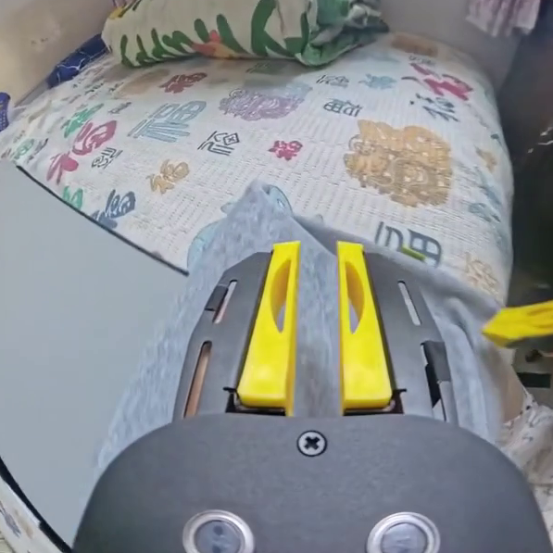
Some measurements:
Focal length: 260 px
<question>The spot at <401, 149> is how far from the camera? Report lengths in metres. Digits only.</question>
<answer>0.383</answer>
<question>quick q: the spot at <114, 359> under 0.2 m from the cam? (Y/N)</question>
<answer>N</answer>
